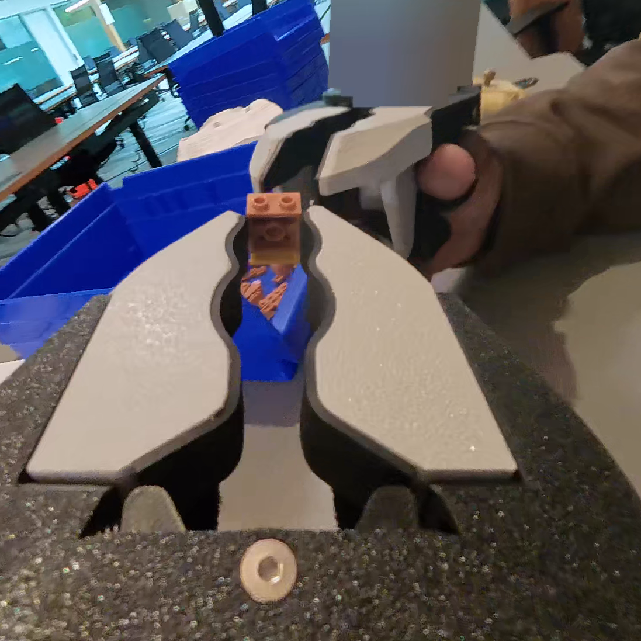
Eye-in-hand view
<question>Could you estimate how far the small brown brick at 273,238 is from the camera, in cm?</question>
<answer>Close to 13.9 centimetres.</answer>
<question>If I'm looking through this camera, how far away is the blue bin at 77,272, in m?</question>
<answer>The camera is 0.465 metres from the blue bin at 77,272.</answer>
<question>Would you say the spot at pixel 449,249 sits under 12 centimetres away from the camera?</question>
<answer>no</answer>
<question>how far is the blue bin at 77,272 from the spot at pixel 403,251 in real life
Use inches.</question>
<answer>They're about 15.6 inches apart.</answer>
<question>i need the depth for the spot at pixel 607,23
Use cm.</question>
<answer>Approximately 140.2 centimetres.</answer>
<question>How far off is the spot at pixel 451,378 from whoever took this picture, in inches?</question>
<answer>That's 3.2 inches.</answer>
